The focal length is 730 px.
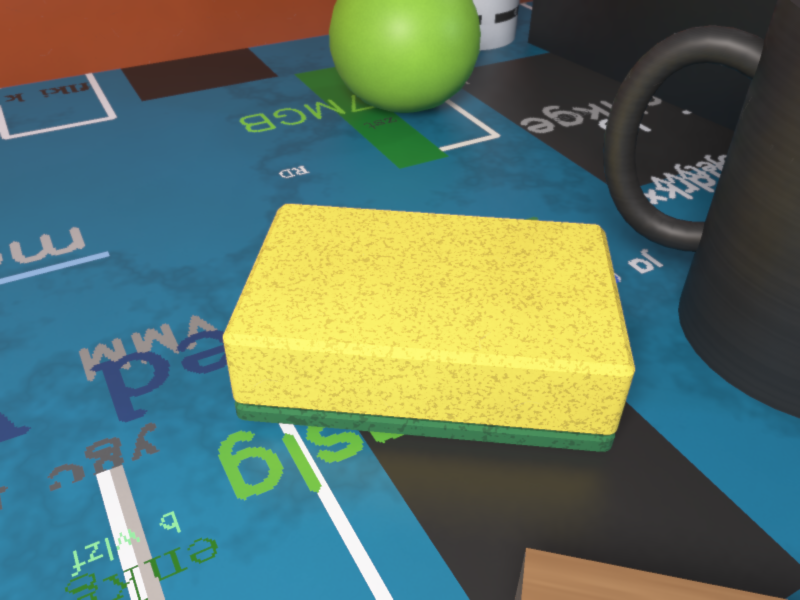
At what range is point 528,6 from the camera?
0.507 meters

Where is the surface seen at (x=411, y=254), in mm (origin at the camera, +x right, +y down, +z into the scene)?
(3, -13, 216)

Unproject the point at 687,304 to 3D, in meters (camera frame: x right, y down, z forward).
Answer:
(0.093, 0.001, 0.236)

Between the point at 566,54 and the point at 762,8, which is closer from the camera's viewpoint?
the point at 762,8

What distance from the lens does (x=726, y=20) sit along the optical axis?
34.0cm

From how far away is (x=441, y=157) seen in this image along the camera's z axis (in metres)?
0.331

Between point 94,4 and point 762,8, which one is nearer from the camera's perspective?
point 762,8

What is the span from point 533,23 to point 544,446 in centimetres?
31.9

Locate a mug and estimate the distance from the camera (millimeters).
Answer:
(746, 210), 199 millimeters

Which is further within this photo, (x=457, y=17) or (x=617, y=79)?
(x=617, y=79)

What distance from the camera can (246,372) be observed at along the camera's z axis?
0.193 m

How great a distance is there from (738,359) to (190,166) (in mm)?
231

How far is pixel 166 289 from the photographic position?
25.2 centimetres

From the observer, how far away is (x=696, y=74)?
1.190 ft

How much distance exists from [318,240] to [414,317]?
1.80 inches

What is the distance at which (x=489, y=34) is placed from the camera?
43.4 centimetres

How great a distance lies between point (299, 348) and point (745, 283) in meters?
0.125

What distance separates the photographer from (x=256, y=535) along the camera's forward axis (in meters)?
0.177
